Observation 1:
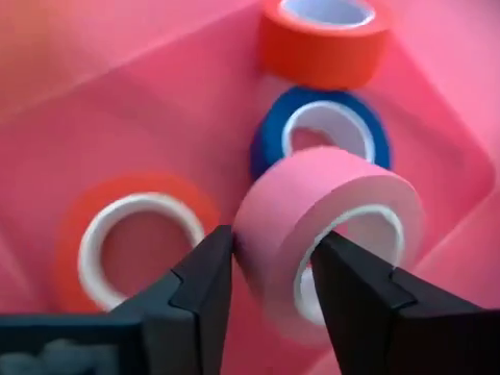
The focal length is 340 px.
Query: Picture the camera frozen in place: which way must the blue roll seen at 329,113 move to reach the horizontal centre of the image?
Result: Left
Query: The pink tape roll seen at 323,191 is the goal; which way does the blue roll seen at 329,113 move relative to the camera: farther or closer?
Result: Closer
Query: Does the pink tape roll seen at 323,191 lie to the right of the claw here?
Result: Yes
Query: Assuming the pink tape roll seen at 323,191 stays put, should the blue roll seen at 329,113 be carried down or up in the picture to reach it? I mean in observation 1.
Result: Down
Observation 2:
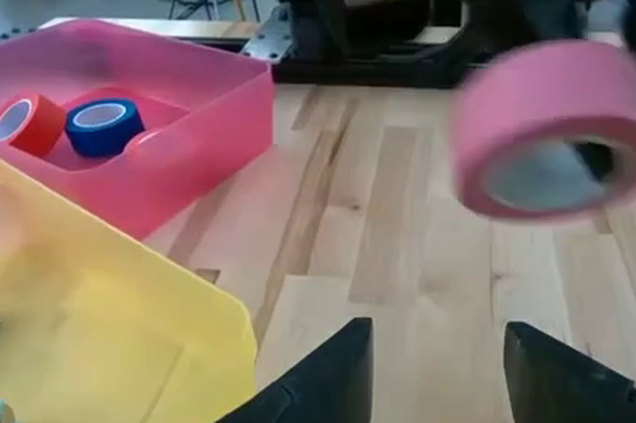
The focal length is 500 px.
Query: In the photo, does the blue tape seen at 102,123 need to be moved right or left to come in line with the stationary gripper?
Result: Right
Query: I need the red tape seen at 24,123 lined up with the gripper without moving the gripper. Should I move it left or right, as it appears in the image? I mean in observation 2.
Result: Right
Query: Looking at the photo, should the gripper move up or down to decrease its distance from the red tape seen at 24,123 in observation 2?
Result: Up
